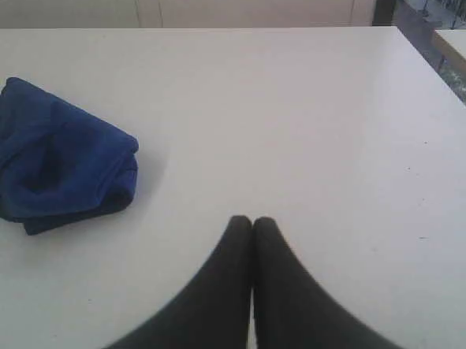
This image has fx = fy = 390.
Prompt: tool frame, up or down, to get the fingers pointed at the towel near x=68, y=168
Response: Move the gripper down.

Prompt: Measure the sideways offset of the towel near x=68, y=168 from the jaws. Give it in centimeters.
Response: 14.2cm to the left.

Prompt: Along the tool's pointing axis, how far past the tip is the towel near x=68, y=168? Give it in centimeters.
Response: 18.4cm more.

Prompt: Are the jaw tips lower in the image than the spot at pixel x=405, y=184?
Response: Yes.

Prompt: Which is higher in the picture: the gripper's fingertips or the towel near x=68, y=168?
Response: In the picture, the towel near x=68, y=168 appears higher than the gripper's fingertips.

